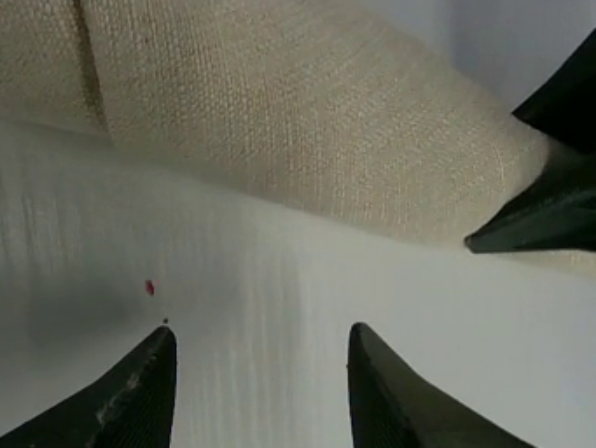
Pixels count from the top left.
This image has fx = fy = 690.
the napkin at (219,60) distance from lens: 124 millimetres.
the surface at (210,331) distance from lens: 168 millimetres.
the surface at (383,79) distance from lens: 151 millimetres.
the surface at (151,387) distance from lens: 114 millimetres.
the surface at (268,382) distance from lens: 180 millimetres.
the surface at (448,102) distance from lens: 164 millimetres.
